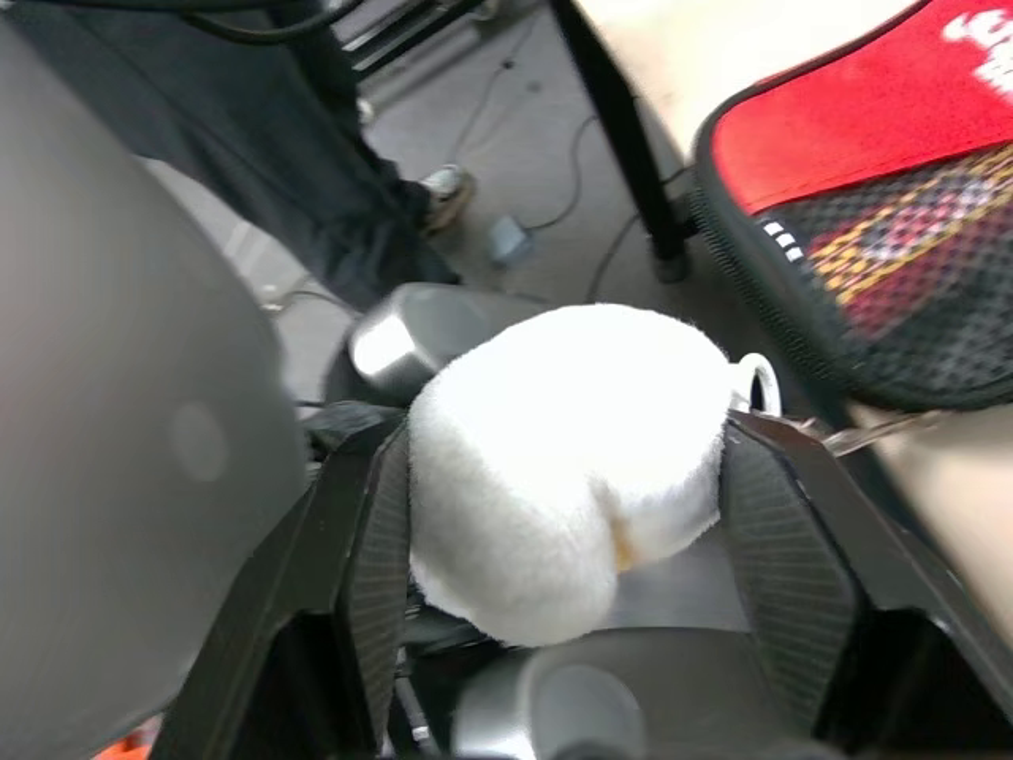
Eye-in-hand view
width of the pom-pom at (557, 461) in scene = 4.6 cm.
